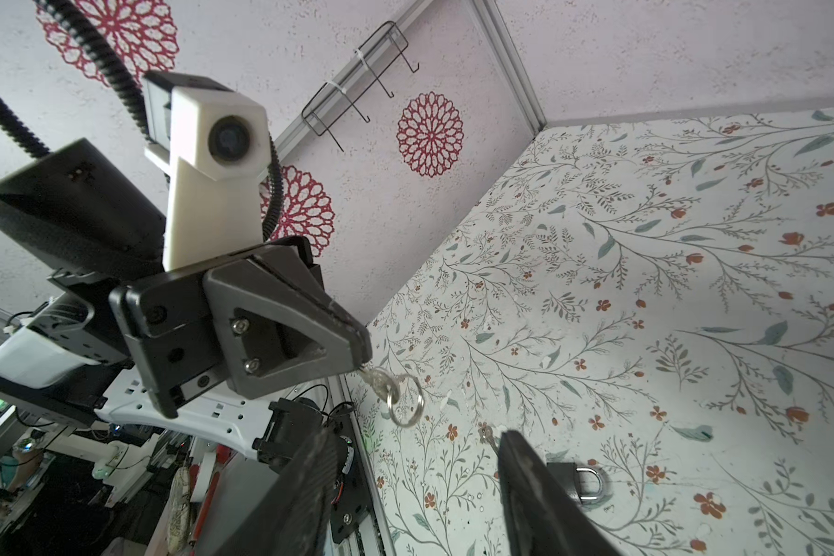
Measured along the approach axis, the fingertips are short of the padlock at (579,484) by 11.5cm.
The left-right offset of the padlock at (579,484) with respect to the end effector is 15.7cm right.
